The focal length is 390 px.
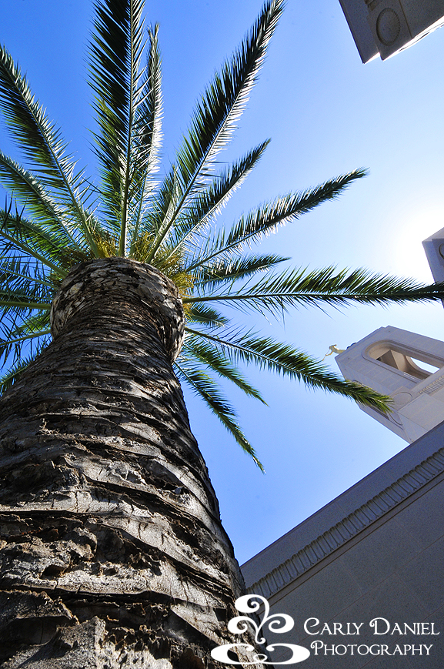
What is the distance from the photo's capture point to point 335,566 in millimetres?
4957

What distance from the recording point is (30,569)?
77 cm

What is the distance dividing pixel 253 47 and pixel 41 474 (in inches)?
247

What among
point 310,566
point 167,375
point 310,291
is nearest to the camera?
point 167,375

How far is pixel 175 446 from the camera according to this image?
152 cm

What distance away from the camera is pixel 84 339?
2.27 metres

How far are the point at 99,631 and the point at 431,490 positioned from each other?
5.98m

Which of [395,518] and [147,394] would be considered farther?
[395,518]

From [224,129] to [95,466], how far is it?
19.9 feet

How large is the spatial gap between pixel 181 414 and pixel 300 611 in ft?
13.5

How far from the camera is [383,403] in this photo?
6852 millimetres

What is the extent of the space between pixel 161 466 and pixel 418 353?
18508mm

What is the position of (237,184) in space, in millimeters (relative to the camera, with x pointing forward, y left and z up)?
(6992, -274, 2672)

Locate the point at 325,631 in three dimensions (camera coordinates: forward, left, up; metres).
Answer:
(4.36, -1.15, -3.30)

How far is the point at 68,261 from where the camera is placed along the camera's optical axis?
6.09 metres

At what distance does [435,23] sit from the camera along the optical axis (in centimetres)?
403

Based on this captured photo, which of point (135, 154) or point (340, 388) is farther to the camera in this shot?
point (340, 388)

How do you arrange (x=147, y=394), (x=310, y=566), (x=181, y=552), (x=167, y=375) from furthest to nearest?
(x=310, y=566) → (x=167, y=375) → (x=147, y=394) → (x=181, y=552)

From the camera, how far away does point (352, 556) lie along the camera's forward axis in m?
5.02

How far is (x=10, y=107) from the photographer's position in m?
5.63

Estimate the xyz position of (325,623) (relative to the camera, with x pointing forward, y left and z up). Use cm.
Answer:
(442, -117, -325)

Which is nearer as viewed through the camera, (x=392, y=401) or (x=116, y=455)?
(x=116, y=455)

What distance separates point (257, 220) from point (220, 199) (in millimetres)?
753
